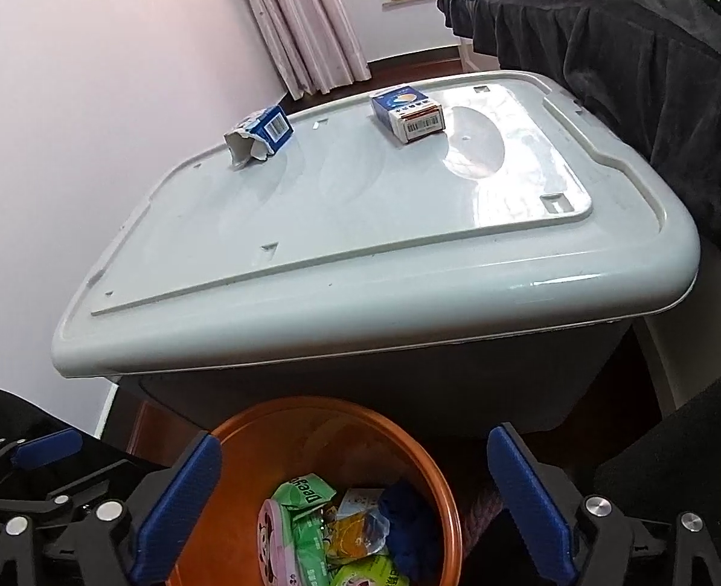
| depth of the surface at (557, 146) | 11.5 in |
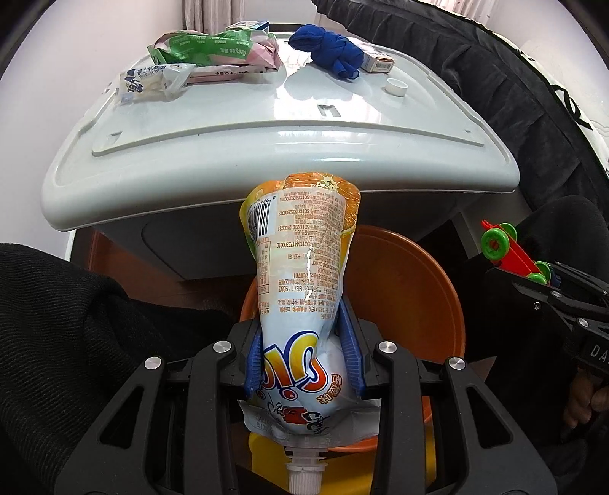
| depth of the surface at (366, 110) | 8.7 in |
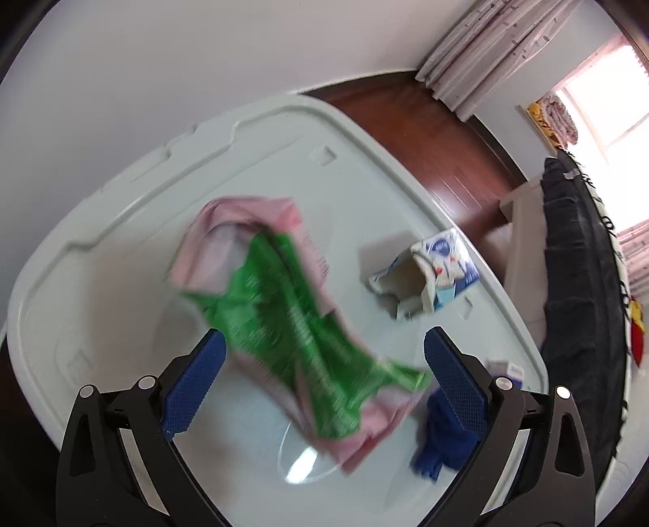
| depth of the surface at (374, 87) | 41.7 in |
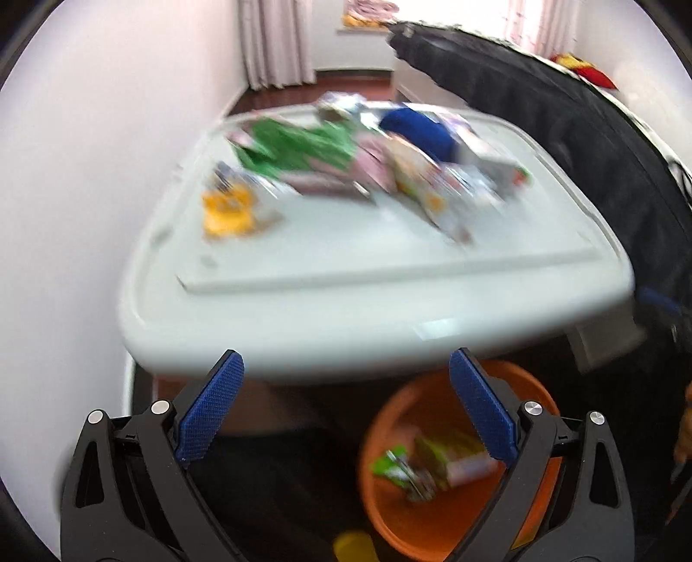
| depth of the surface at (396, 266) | 8.5 in |
